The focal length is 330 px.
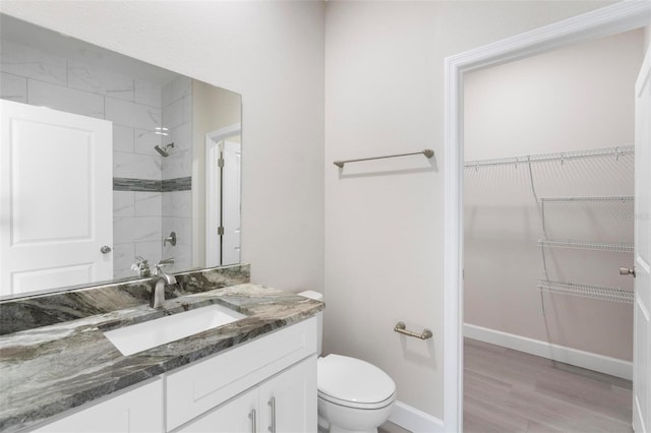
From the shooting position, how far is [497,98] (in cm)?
298

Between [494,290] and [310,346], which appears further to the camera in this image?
[494,290]

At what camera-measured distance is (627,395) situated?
2.17 m

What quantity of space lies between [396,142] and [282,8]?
3.32 feet

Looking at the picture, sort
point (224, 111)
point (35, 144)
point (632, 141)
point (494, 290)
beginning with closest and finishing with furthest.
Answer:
point (35, 144) < point (224, 111) < point (632, 141) < point (494, 290)

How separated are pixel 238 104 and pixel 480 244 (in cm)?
258

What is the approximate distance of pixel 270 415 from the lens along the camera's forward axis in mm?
1118

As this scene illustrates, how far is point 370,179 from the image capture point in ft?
6.48

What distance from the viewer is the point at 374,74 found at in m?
1.95

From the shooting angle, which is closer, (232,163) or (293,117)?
(232,163)

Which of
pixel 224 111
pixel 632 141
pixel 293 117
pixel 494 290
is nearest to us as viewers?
pixel 224 111

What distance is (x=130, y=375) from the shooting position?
2.48ft

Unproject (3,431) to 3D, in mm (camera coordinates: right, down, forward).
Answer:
(-595, 397, 601)

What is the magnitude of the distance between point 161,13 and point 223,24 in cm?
30

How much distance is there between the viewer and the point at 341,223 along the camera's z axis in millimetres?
2119

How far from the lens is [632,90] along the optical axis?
2352mm

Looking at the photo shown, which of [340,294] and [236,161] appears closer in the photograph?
[236,161]

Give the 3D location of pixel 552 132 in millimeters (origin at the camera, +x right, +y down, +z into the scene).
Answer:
(1881, -695, 2693)

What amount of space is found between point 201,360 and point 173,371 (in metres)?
0.08

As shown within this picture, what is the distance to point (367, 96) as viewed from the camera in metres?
1.98

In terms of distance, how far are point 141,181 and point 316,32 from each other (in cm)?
149

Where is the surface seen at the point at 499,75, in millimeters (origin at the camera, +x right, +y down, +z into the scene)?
(1586, -1281, 2959)

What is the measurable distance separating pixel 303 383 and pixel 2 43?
1.53 metres
